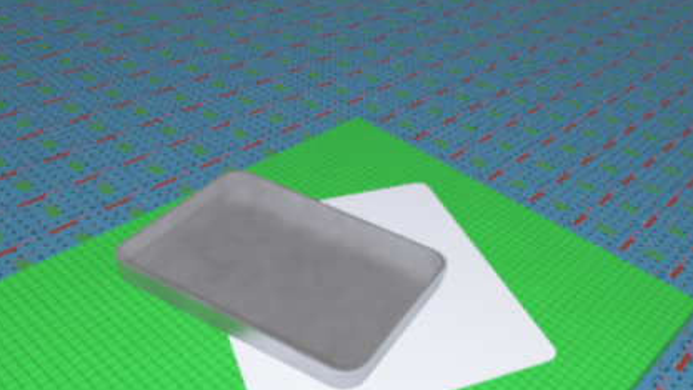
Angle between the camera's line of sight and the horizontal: 36°
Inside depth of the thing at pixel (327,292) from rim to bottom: 0.022 meters
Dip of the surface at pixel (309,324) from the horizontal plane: 0°
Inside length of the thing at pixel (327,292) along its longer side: 0.300 meters
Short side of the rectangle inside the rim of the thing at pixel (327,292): 0.203 meters
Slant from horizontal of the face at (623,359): 0°
